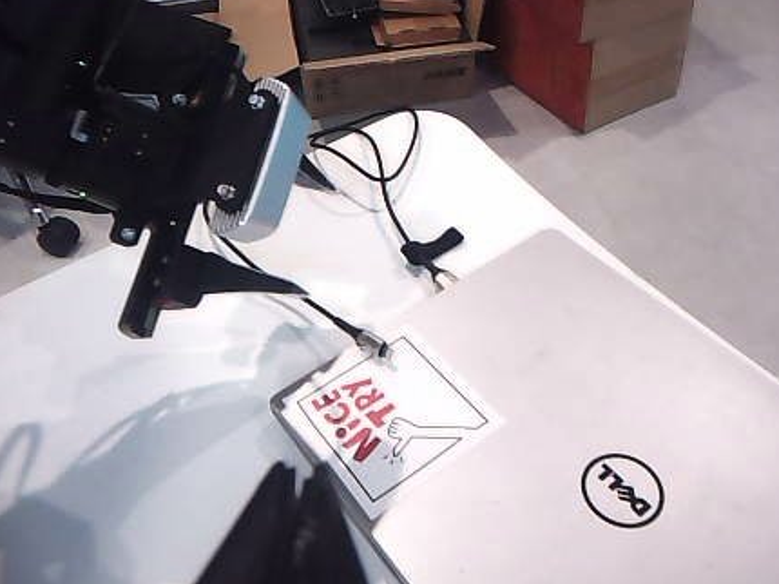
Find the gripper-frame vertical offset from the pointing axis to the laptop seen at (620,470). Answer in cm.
It's 26.7 cm down.

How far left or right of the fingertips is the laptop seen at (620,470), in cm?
Close to 12.7 cm to the right.

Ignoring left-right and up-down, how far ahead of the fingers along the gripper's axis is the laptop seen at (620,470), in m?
It's 0.223 m.

